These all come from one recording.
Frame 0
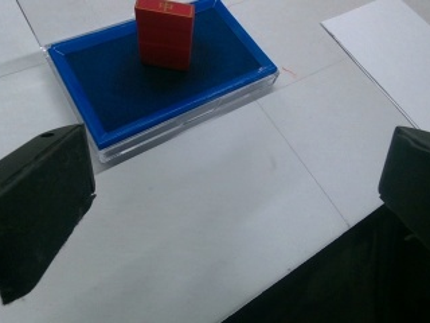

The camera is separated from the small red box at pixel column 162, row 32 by 17.4 cm.
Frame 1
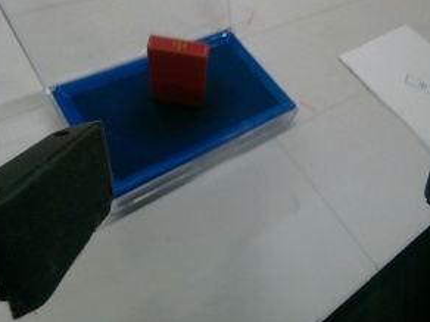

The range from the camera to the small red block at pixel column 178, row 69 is 18.4 cm.
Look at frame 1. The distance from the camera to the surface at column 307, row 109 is 23.7 cm.
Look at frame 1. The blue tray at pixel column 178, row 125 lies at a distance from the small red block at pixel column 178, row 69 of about 3.5 cm.
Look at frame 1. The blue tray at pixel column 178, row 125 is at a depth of 20.2 cm.
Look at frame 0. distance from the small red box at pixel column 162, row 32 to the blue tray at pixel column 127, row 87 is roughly 4.1 cm
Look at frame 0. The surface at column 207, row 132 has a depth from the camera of 19.7 cm.
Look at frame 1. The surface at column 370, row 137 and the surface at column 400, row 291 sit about 10.9 cm from each other.
